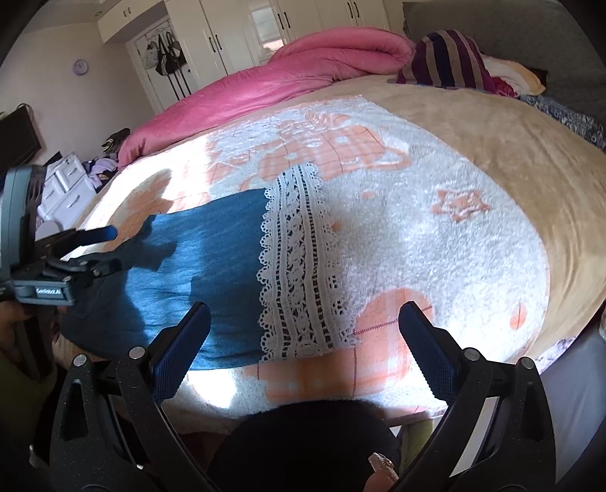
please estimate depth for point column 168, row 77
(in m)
2.347 m

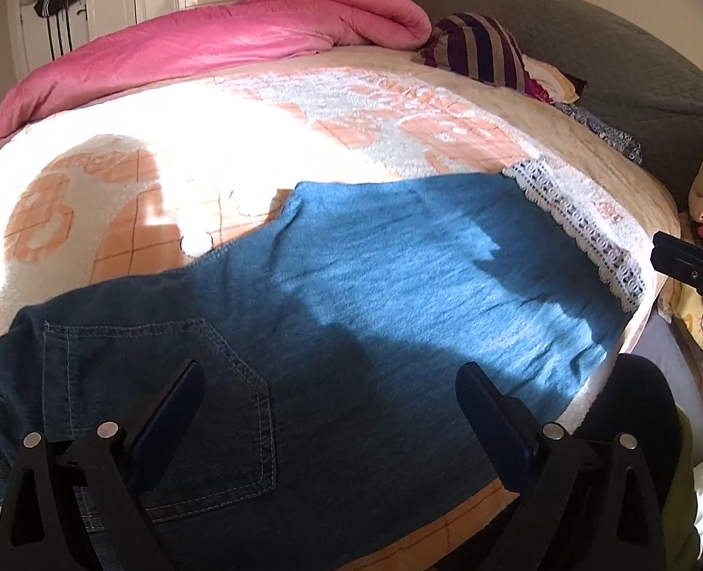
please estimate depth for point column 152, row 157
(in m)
0.277 m

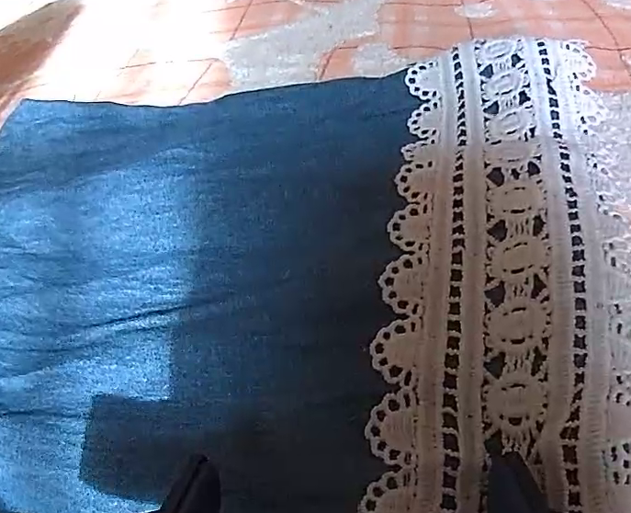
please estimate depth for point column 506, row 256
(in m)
0.140 m

